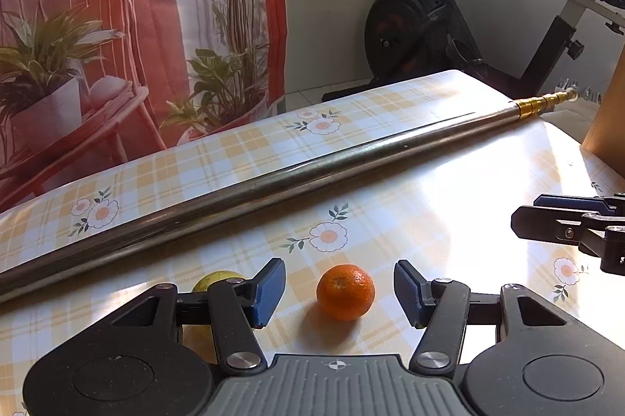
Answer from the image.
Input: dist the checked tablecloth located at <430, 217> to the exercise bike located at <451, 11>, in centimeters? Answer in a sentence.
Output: The distance separating the checked tablecloth located at <430, 217> and the exercise bike located at <451, 11> is roughly 92.5cm.
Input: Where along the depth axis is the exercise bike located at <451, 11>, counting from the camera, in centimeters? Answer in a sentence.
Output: The exercise bike located at <451, 11> is at a depth of 90.0cm.
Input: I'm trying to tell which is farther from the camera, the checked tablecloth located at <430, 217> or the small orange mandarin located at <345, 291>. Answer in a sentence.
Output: For the checked tablecloth located at <430, 217> versus the small orange mandarin located at <345, 291>, the deeper object is the checked tablecloth.
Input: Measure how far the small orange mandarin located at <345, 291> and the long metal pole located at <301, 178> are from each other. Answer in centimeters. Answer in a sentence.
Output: The Euclidean distance from the small orange mandarin located at <345, 291> to the long metal pole located at <301, 178> measures 11.3cm.
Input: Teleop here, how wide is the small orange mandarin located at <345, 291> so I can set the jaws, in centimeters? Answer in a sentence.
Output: Width-wise, the small orange mandarin located at <345, 291> comes in at 3.7cm.
